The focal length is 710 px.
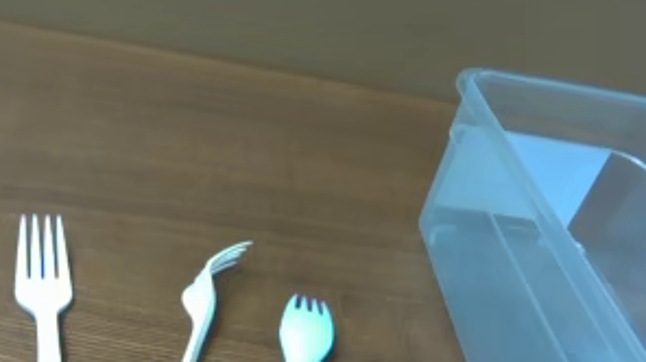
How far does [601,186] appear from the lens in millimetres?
478

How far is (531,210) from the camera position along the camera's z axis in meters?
0.32

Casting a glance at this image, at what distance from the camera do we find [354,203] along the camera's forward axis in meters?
0.47

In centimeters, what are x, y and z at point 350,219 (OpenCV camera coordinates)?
(1.5, 2.4, 45.5)

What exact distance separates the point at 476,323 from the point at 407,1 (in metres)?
0.32

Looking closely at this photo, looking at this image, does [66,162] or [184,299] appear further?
[66,162]

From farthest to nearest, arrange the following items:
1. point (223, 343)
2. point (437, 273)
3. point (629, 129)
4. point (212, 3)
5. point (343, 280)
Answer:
point (212, 3)
point (629, 129)
point (437, 273)
point (343, 280)
point (223, 343)

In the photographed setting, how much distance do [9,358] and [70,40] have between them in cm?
35.5

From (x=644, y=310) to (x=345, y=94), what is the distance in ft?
0.91

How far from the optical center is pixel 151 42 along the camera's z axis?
60.4 centimetres

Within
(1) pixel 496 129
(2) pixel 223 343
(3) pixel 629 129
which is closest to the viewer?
(2) pixel 223 343

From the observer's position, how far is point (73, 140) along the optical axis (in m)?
0.45

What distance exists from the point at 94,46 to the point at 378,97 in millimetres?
241

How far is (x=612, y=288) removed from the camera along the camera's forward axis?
46.6cm

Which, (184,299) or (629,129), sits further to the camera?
(629,129)

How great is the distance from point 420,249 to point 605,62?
0.30 m

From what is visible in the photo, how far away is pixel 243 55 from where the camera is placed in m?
0.62

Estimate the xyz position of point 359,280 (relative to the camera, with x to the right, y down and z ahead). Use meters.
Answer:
(0.019, 0.056, 0.404)

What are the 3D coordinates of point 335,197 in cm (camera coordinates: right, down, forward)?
(0.6, 1.1, 47.3)

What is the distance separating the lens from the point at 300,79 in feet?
2.03

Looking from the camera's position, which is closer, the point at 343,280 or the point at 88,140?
the point at 343,280

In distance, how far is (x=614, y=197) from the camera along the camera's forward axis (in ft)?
1.58

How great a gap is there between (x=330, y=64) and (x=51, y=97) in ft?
0.81
